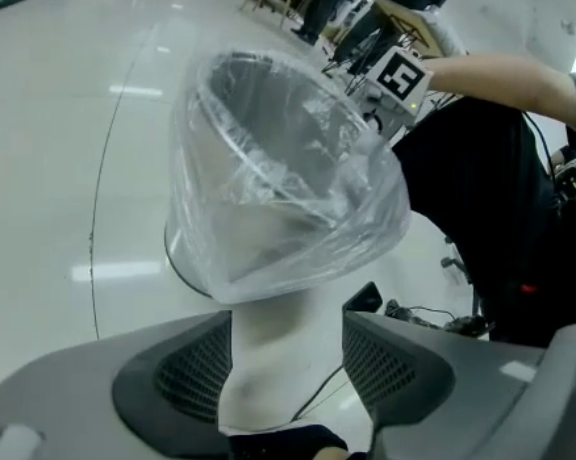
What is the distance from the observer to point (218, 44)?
2.414 feet

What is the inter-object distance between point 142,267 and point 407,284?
83.3 cm

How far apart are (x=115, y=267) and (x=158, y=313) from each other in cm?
10.6

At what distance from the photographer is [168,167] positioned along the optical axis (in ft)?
1.263

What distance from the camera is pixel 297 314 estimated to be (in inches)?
16.65

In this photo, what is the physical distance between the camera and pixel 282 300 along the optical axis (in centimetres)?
41.9

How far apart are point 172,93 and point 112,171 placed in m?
0.329

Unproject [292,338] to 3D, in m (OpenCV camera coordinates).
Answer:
(0.010, 0.230, 0.393)

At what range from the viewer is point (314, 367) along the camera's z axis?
0.388 m

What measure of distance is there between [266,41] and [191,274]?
1682 mm

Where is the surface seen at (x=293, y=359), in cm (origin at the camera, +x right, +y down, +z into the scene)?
(1.3, 27.0, 37.4)

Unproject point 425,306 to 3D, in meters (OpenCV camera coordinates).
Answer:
(0.565, 0.323, 0.703)

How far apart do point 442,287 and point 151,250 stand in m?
1.216

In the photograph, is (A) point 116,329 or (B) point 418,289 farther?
(B) point 418,289

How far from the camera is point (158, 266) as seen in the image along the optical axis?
1.014 feet

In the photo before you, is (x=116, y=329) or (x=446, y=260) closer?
(x=116, y=329)

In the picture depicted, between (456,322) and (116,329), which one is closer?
(116,329)

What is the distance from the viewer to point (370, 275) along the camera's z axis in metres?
0.608

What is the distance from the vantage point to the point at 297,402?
33.5 centimetres

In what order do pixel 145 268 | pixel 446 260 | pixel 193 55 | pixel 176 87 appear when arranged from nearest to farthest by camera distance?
pixel 145 268 < pixel 176 87 < pixel 193 55 < pixel 446 260

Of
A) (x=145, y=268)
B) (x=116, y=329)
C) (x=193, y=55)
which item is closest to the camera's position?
(x=116, y=329)

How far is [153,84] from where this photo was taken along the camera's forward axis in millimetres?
435

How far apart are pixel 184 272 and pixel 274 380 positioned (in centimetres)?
26.7
